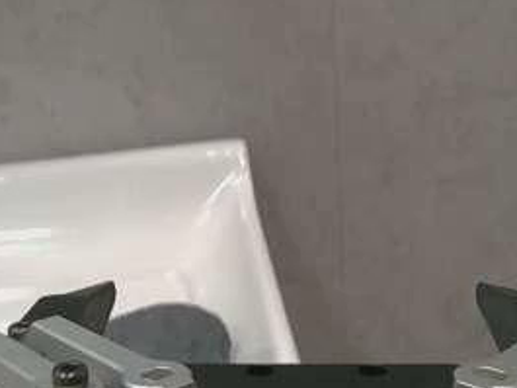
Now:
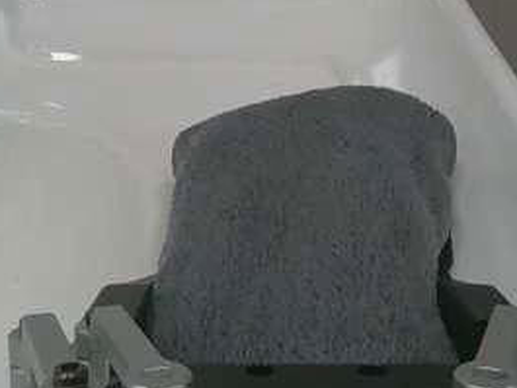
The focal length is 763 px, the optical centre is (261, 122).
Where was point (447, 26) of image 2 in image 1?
[244, 247]
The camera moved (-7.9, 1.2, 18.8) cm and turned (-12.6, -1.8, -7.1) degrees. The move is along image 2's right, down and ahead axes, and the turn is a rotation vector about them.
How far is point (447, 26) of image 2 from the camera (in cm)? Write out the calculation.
Same point in image 1: (244, 247)
Lens distortion: small
With the camera's turn undone = (244, 247) rotated by (12.6, 1.8, 7.1) degrees = (263, 77)
Parallax in x = 263 - 447 = -184 px
Pixels from centre = 263 - 261 = 2 px
Depth = (focal length * move right - pixels from centre * move ahead) / parallax = (763 * (-7.9) - 2 * 18.8) / (-184) = (-6027.7 - 37.6) / (-184) = -6065.3 / (-184) = 33.0 cm
